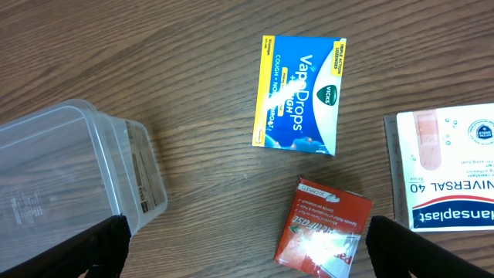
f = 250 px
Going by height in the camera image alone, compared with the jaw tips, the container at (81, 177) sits higher.
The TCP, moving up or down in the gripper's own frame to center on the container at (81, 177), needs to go 0.102 metres down.
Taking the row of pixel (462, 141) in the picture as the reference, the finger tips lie below it.
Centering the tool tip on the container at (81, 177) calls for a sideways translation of 0.205 metres left.
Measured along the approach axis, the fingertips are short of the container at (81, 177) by 0.188 metres.
